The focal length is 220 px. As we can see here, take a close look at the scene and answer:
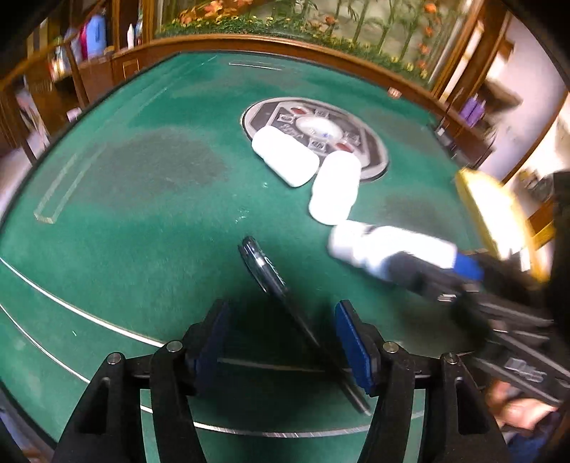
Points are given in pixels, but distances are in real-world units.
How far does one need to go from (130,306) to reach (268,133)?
175 mm

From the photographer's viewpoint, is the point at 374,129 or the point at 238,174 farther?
the point at 374,129

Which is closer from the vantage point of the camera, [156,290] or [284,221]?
[156,290]

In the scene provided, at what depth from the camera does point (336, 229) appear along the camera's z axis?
0.492 ft

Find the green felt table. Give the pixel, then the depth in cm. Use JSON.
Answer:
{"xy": [143, 221], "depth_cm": 14.5}

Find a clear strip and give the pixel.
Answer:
(64,202)

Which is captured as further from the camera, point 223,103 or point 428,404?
point 223,103

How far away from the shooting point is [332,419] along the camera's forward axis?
0.104 metres

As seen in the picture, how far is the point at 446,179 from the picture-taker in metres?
0.278

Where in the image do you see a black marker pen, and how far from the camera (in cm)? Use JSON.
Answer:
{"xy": [271, 278], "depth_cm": 13.7}

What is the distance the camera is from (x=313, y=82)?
1.179 feet

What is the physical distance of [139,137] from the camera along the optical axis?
0.192 metres

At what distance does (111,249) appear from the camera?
12.8 centimetres

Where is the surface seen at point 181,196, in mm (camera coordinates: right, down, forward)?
(-81, -40, 162)

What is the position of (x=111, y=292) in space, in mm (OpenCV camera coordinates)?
(-117, 32, 115)

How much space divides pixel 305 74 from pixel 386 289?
47.9 cm

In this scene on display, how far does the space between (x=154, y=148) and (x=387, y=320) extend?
26.8 cm

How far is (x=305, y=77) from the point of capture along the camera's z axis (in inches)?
14.47

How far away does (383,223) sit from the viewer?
0.190 m
